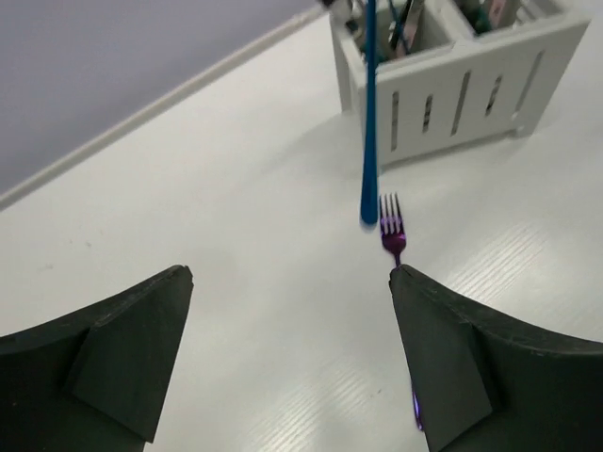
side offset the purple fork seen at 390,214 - Right 10 centimeters
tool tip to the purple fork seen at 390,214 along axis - 17 centimeters
